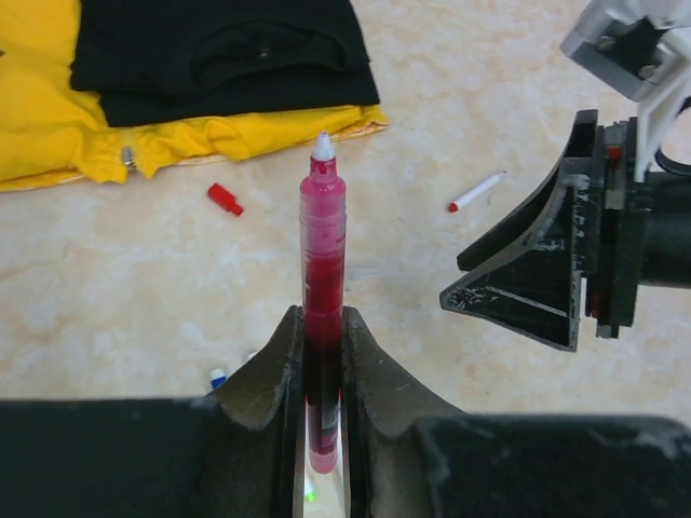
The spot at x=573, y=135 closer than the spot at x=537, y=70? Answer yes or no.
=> yes
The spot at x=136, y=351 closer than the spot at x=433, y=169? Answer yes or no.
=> yes
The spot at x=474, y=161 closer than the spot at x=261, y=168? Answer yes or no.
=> no
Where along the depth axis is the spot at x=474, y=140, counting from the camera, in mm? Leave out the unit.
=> 512
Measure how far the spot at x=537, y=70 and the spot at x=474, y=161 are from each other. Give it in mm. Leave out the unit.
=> 180
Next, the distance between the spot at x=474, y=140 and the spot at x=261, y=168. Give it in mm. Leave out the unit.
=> 235
